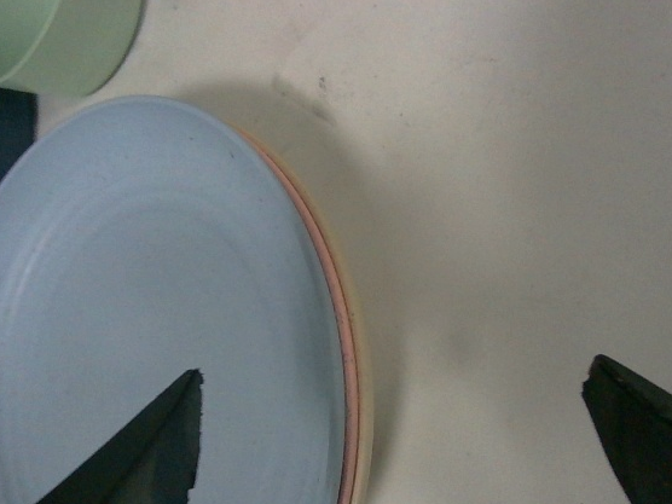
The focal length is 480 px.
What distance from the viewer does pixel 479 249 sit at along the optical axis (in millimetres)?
152

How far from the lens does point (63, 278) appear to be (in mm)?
239

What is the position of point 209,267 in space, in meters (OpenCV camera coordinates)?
(-0.051, 0.006, 0.194)

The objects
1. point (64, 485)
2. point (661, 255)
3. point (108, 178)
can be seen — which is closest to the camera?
point (64, 485)

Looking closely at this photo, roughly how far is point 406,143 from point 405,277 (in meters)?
0.05

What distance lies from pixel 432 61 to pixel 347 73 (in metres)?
0.03

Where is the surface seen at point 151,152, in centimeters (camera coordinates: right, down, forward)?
(-7.8, -4.2, 20.4)

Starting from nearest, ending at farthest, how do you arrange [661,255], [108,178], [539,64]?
[661,255], [539,64], [108,178]

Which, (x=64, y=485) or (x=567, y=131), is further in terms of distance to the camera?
(x=567, y=131)

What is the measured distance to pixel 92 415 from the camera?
21.7 cm

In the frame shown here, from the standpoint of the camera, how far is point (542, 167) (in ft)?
0.48

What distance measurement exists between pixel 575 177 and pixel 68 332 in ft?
0.76

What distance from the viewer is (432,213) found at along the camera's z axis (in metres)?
0.16

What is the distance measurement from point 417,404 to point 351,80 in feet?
0.39

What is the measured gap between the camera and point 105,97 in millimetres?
263

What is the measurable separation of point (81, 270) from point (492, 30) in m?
0.21

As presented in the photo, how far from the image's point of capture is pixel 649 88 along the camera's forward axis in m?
0.13

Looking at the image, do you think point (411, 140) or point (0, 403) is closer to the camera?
point (411, 140)

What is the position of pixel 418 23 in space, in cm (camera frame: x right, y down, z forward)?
(2.9, -8.0, 17.1)

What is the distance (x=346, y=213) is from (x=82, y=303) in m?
0.14

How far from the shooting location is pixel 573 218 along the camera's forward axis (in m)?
0.14

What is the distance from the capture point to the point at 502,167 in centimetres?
15.2

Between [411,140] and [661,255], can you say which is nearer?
[661,255]
